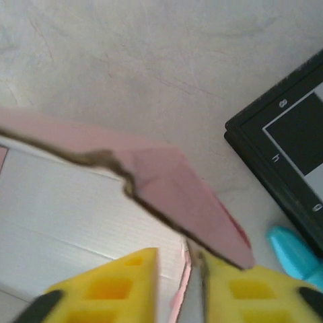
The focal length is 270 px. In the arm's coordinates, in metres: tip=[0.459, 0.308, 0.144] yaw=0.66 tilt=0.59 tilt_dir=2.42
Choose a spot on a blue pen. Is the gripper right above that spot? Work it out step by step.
Blue pen: at (302, 264)
Spot straight below the gripper: (197, 224)
Offset right in the image: about 0.071 m
Offset up in the image: about -0.023 m
Image right, in the arm's axes = (cos(yaw), sin(yaw)) = (cos(0.66), sin(0.66)) = (0.790, 0.613)
Image up, in the arm's axes = (-sin(yaw), cos(yaw)) = (-0.613, 0.790)
Move = offset right * image right + offset up * image up = 0.071 * (0.790, 0.613) + (-0.023) * (-0.613, 0.790) = (0.070, 0.025) m
Target = tip + move = (0.459, 0.308) + (0.070, 0.025) = (0.529, 0.333) m
Distance to move = sqrt(0.070^2 + 0.025^2) = 0.074 m
Lined up (within 0.02 m)? 0.074 >= 0.02, so no
